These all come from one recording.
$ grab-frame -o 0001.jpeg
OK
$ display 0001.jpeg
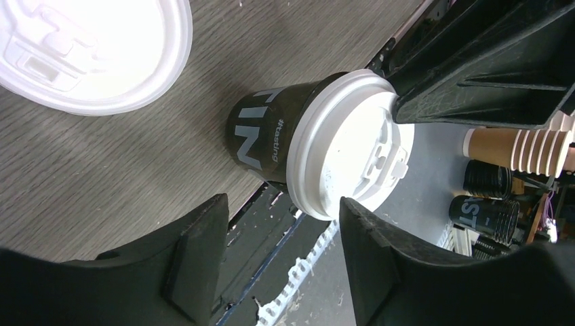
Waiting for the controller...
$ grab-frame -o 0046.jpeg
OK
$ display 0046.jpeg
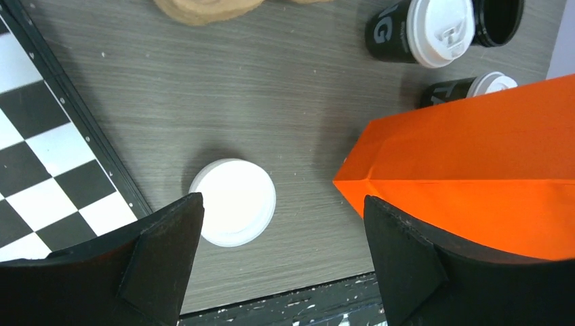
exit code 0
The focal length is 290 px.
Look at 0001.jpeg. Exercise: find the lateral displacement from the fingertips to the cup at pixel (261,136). It comes to 0.5 inches to the left.
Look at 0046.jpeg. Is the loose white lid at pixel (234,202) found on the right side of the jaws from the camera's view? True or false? false
